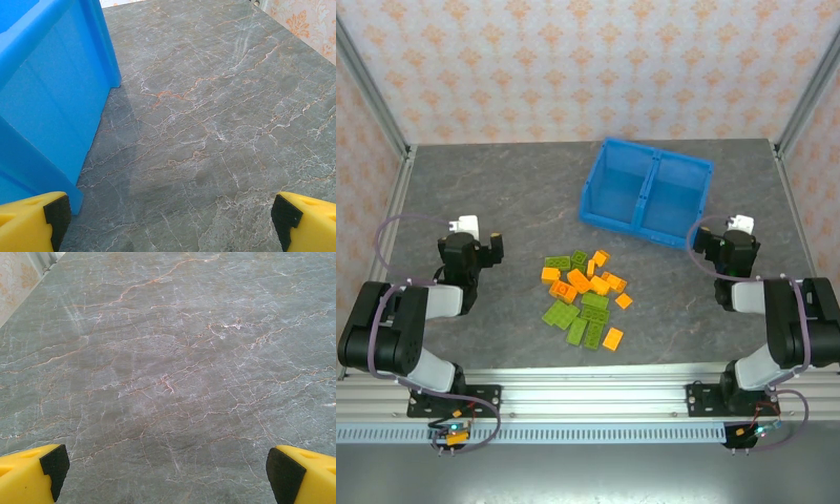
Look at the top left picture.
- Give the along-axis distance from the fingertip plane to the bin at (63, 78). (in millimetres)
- around 69 millimetres
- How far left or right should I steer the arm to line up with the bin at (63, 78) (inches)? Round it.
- left by 3 inches
